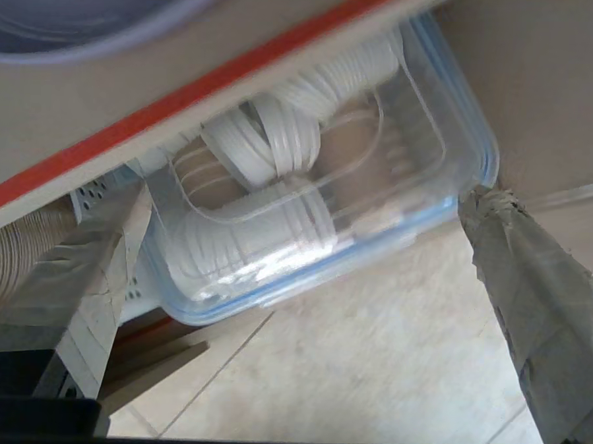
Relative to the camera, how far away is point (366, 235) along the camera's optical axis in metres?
0.35

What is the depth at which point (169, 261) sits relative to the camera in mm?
383

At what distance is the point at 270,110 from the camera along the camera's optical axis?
1.241 feet

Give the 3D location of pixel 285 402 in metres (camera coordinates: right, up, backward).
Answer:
(-0.018, -0.280, -0.659)

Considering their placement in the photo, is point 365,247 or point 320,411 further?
point 320,411

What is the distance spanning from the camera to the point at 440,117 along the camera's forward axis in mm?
357

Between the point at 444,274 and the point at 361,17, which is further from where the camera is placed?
the point at 444,274

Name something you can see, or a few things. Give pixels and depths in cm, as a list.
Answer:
- red-edged shelf (114,138): 16.9 cm
- dish (35,12): 18.1 cm

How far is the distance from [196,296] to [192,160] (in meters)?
0.13

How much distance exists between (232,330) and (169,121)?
0.56 meters

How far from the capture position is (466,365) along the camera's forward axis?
2.041 feet

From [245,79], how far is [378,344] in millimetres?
559

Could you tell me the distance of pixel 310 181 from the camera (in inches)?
15.37

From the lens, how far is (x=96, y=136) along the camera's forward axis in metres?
0.17

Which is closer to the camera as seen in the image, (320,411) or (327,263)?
(327,263)

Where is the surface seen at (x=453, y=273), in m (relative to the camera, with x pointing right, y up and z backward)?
(0.228, -0.075, -0.636)

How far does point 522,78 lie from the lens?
293mm

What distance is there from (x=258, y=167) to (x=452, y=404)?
18.34 inches
